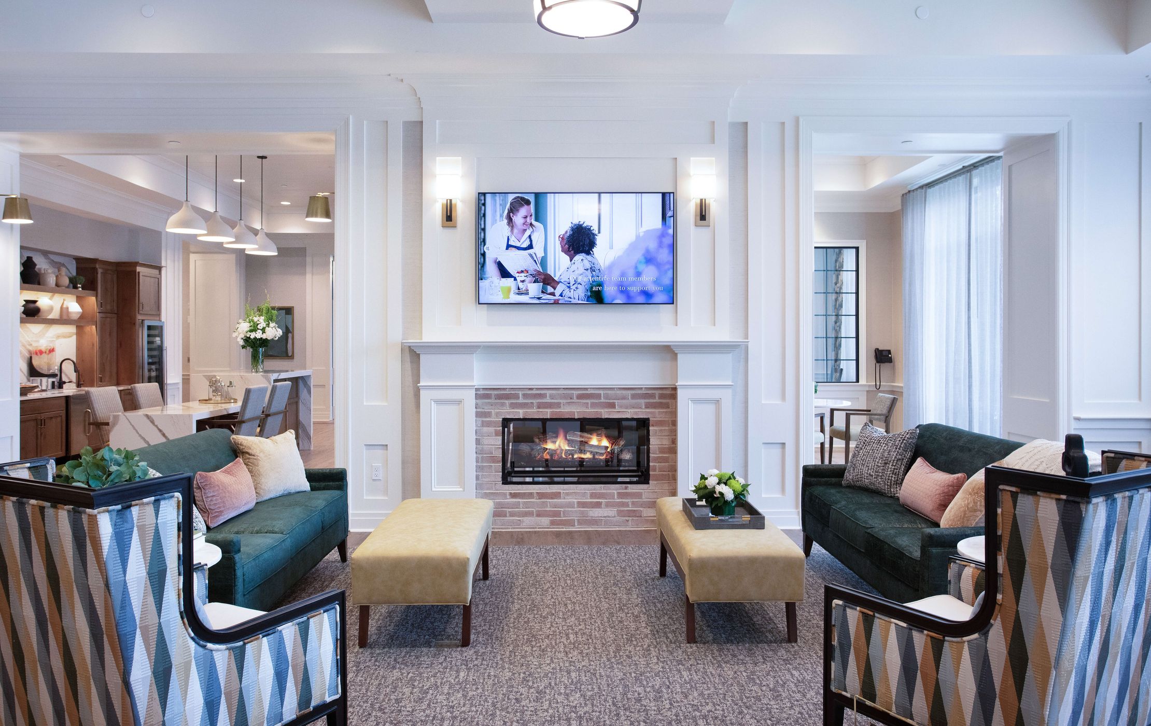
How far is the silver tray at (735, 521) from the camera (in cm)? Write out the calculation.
Edges: (684, 512), (765, 518)
Actual size: about 35.5 cm
Apparent size = sqrt((765 - 684)^2 + (518 - 512)^2) = 81 px
Focal length: about 660 px
Distance from the camera = focal length * actual size / apparent size = 660 * 35.5 / 81 = 289.3 cm
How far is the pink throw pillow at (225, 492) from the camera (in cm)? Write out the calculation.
Edges: (196, 506), (252, 478)
Actual size: about 28.4 cm
Apparent size = sqrt((252 - 196)^2 + (506 - 478)^2) = 63 px
Distance from the camera = focal length * actual size / apparent size = 660 * 28.4 / 63 = 297.5 cm
